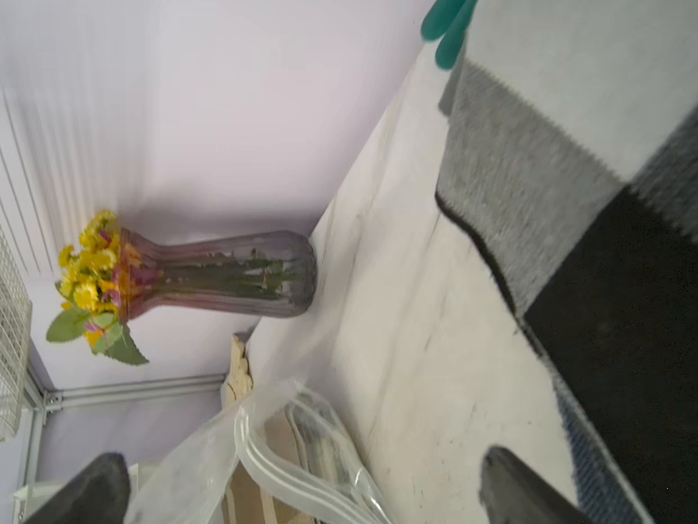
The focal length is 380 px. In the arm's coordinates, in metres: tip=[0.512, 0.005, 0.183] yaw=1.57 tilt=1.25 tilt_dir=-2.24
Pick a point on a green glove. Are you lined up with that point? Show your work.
Green glove: at (449, 17)
Spot straight below the gripper: (601, 426)
Error right in the image ~ -0.069 m
Error up in the image ~ 0.220 m
Image right, in the arm's axes = (cos(yaw), sin(yaw)) = (cos(1.57), sin(1.57)) = (0.001, 1.000)
Image up, in the arm's axes = (-sin(yaw), cos(yaw)) = (-1.000, 0.001)
Move = error right * image right + error up * image up = -0.069 * (0.001, 1.000) + 0.220 * (-1.000, 0.001) = (-0.220, -0.069) m
New position = tip + move = (0.512, 0.005) + (-0.220, -0.069) = (0.292, -0.064) m
Length of the move = sqrt((-0.220)**2 + (-0.069)**2) = 0.231 m
Lined up (within 0.02 m)? 0.231 >= 0.02, so no
